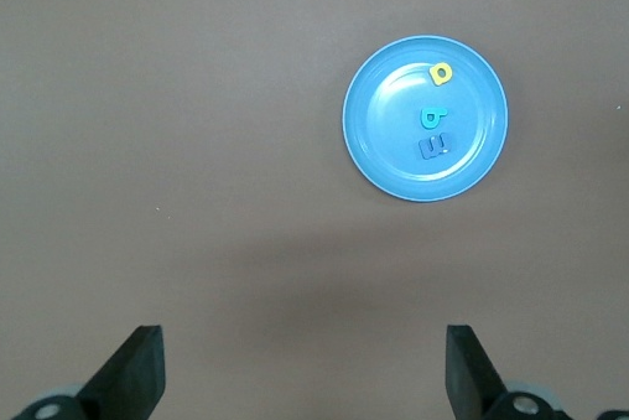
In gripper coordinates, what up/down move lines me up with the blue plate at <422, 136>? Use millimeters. up 48
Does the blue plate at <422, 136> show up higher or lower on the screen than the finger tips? higher
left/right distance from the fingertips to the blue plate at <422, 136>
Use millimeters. right 114
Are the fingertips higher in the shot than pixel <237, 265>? no
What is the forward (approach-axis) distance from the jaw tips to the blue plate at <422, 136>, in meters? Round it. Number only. 0.43
